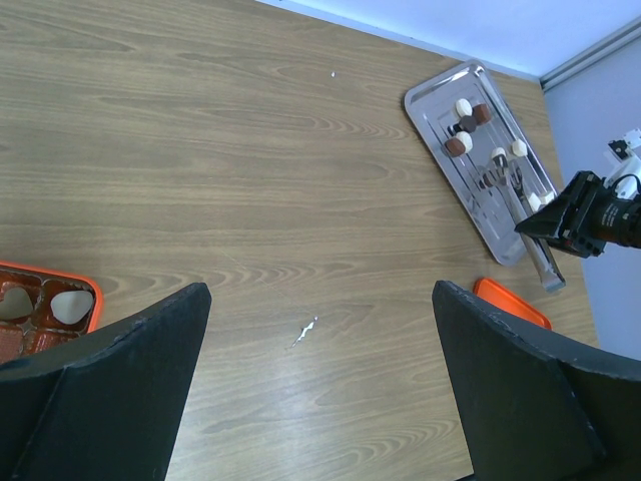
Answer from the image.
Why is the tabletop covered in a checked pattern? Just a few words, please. It isn't checked; it has wood grain.
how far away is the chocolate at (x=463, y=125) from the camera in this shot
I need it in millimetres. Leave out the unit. 706
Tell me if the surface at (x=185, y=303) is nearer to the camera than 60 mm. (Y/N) N
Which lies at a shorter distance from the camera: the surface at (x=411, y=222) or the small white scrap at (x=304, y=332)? small white scrap at (x=304, y=332)
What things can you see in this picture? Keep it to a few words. Table, trays, small brown and white pieces, metal utensil, robot grippers
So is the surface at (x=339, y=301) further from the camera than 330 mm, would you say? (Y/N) Y
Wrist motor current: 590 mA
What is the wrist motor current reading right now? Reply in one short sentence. The wrist motor current is 590 mA.
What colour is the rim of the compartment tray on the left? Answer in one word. Orange
